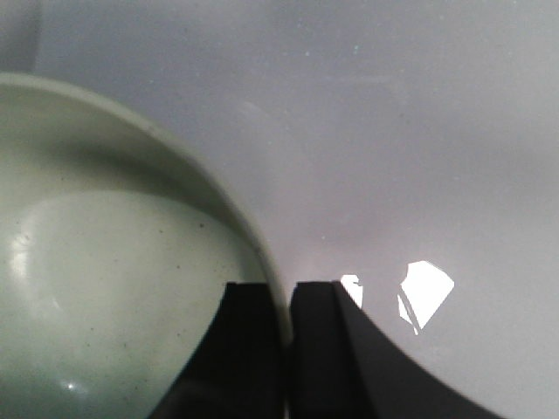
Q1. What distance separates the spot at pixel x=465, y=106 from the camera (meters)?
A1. 0.137 meters from the camera.

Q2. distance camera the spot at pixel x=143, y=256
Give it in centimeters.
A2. Roughly 14.6 centimeters.

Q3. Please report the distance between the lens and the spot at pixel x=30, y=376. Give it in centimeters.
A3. The spot at pixel x=30, y=376 sits about 14.5 centimeters away.

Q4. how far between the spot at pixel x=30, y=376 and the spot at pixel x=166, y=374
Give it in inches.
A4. Best guess: 1.8 inches.

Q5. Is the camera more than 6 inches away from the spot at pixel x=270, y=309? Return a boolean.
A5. false

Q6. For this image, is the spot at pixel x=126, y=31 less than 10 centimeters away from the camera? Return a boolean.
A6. false

